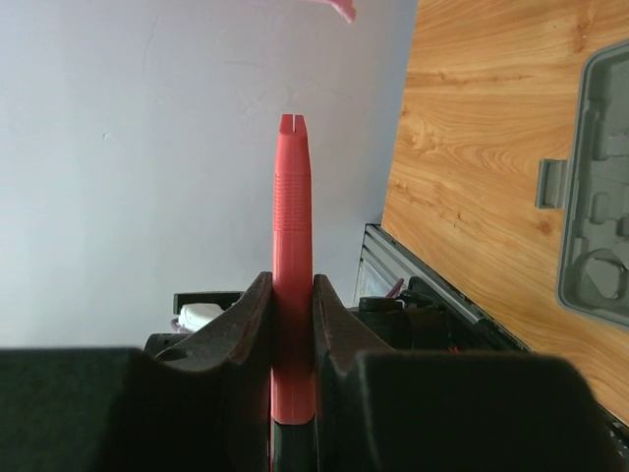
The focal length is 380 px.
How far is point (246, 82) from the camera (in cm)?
62.5
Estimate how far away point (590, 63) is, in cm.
29.3
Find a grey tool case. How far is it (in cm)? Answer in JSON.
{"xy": [588, 184], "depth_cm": 30.1}
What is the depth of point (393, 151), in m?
0.723
